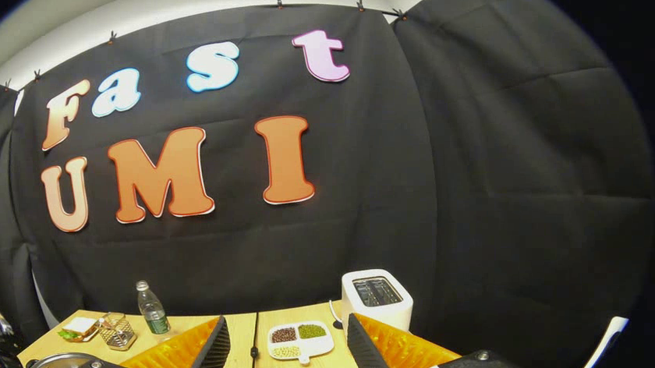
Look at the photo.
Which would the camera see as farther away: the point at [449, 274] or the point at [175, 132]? the point at [449, 274]
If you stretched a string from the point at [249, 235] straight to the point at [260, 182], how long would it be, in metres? 0.193m
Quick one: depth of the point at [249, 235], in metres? 0.748m
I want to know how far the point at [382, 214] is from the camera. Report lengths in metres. 0.872m
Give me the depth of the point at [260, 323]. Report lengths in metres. 0.596m
